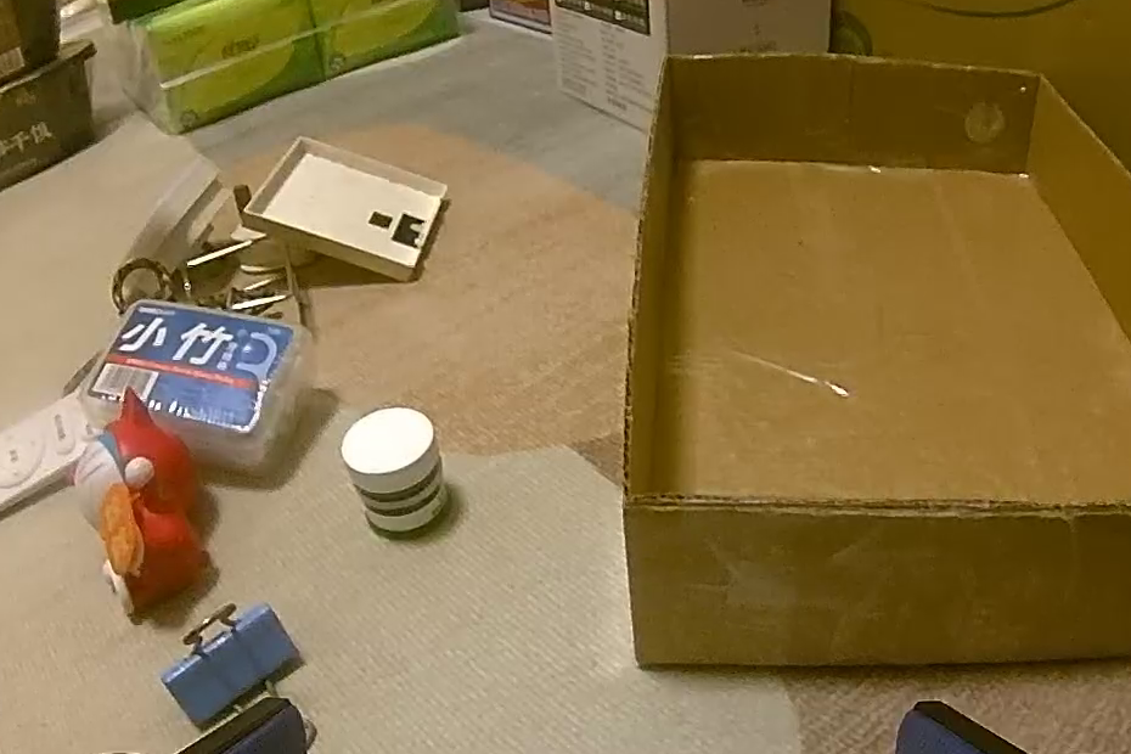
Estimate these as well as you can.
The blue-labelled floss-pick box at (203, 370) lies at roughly 312 mm from the camera.
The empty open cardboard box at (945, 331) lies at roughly 356 mm from the camera.
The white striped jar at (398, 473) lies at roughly 279 mm from the camera.
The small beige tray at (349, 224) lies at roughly 425 mm from the camera.
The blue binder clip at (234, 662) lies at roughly 248 mm from the camera.
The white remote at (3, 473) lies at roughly 320 mm from the camera.
